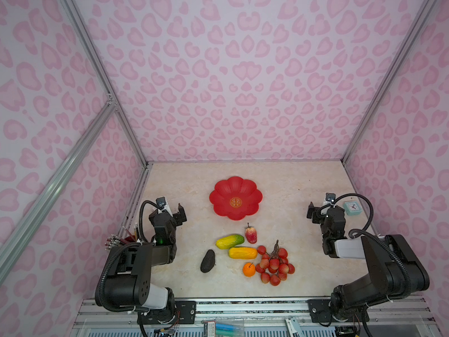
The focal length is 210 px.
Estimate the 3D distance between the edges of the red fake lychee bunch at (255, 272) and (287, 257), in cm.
13.9
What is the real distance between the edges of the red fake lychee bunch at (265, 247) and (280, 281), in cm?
14.1
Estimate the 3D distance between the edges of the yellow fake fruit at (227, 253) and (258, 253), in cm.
12.5
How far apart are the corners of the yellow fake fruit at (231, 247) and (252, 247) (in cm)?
8.8
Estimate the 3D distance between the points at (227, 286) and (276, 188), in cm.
53.2
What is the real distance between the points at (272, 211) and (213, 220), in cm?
28.5
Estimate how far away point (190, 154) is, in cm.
123.3
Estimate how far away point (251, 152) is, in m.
1.227
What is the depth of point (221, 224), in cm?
98.3
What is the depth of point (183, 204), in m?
1.052
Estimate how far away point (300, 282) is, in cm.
81.7
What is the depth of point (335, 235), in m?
0.737
